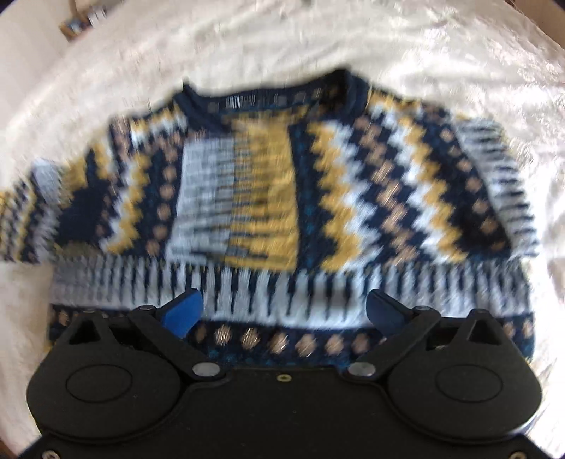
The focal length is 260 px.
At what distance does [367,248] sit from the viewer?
14.9cm

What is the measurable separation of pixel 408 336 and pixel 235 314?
0.102m

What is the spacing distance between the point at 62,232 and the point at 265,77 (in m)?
0.257

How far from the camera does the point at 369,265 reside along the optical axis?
0.475ft

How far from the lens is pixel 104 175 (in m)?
0.206

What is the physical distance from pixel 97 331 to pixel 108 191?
18.2cm

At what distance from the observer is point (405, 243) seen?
14.7 centimetres

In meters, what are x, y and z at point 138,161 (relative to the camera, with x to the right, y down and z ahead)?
(-0.134, -0.062, 0.206)

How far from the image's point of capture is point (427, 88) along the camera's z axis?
0.210 metres

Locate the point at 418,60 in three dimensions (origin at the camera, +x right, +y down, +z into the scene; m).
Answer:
(0.157, -0.200, 0.231)

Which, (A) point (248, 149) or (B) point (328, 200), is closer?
(B) point (328, 200)

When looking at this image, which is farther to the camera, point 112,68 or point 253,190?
point 112,68

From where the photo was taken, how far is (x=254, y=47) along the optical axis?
10.69 inches

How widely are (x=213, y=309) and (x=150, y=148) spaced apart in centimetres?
15.9

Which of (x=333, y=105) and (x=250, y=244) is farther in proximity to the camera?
(x=333, y=105)

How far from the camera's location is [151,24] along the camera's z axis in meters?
0.414

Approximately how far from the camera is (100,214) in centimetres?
18.9

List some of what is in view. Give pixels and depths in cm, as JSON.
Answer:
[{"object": "sweater", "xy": [283, 198], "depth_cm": 17.1}, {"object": "neckline", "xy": [272, 95], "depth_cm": 22.2}]
